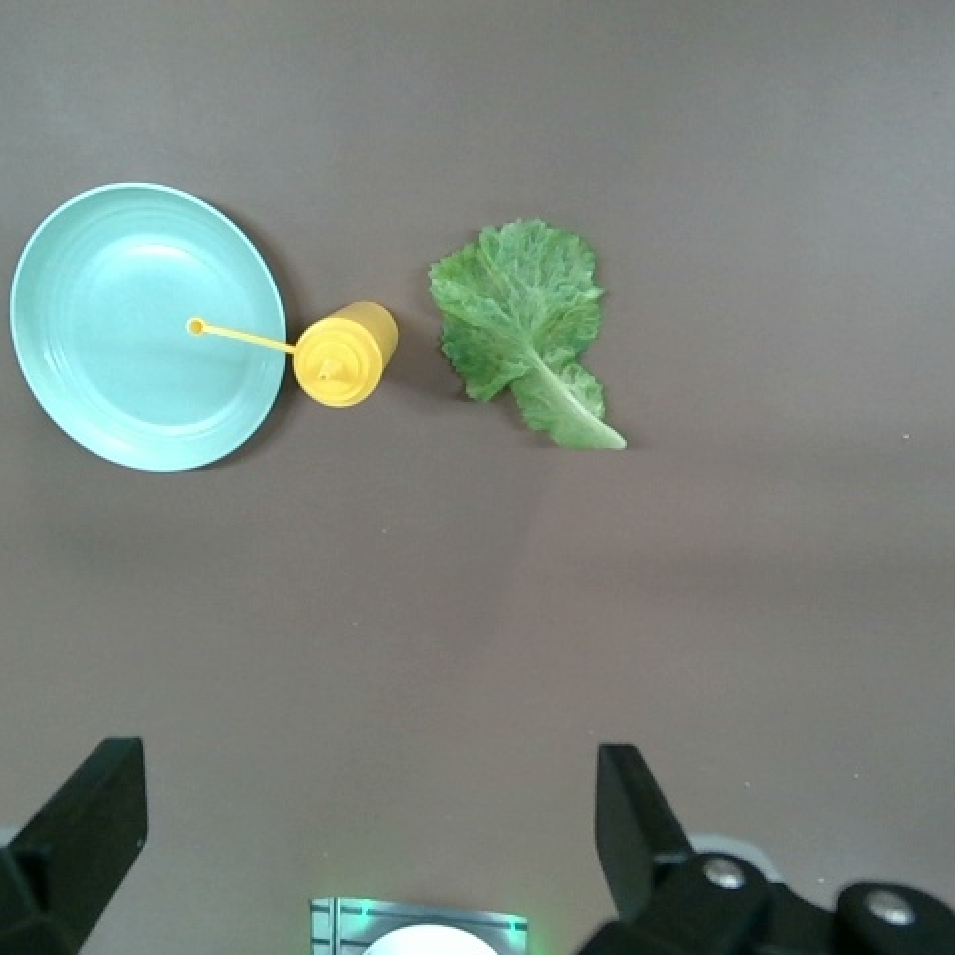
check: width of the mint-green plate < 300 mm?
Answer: Yes
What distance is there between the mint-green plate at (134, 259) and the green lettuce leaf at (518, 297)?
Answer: 271 mm
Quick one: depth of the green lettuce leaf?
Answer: 518 mm
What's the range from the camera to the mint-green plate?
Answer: 542 mm
